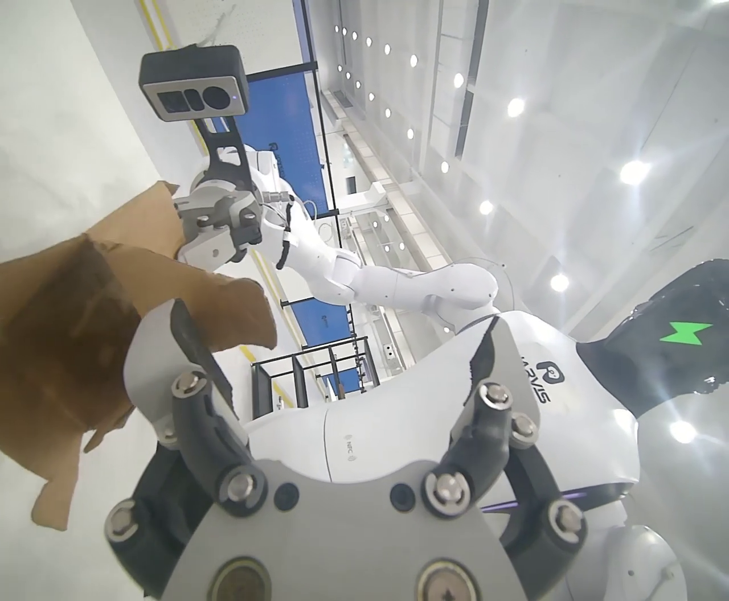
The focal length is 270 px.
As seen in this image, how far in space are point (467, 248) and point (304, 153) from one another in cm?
380.0

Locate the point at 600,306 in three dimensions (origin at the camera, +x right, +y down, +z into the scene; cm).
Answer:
(350.7, 1.1, 361.2)

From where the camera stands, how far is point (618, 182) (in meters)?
2.956

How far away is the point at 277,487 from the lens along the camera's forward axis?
0.060 meters

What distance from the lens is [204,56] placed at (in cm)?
16.7

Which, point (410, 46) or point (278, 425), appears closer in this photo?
point (278, 425)

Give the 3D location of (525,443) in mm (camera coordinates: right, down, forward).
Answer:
(49, 38, 73)

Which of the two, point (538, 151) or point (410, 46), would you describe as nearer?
point (538, 151)

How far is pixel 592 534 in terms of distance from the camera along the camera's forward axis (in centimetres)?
29.6

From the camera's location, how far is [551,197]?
12.228 ft

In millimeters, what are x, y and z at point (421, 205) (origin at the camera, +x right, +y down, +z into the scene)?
(1664, -2291, 6175)

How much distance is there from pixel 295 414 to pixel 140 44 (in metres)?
2.577

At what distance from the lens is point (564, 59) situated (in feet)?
9.624

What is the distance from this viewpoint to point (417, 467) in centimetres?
6.3

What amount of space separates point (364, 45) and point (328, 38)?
0.830 m

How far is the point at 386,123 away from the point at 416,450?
7673 mm

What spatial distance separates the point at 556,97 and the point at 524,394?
482.5cm

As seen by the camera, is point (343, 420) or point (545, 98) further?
point (545, 98)

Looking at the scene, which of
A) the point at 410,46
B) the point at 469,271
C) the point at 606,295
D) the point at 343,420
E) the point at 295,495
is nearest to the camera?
the point at 295,495

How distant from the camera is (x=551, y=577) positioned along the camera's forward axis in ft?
0.167

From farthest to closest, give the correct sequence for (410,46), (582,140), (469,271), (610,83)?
(410,46) > (582,140) > (610,83) > (469,271)

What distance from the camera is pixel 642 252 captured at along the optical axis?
2.986 m

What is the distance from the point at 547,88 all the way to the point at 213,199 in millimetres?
4837
